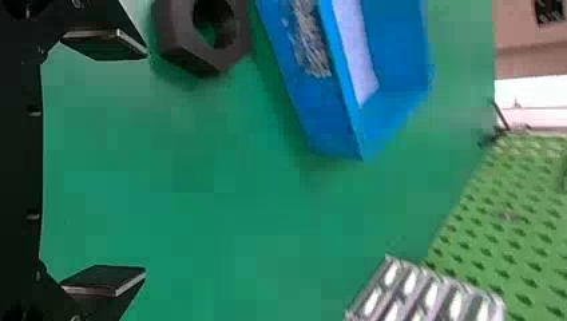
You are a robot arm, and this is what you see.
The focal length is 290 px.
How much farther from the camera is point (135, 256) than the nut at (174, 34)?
44 mm
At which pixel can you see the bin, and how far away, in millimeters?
(294, 86), 402 mm
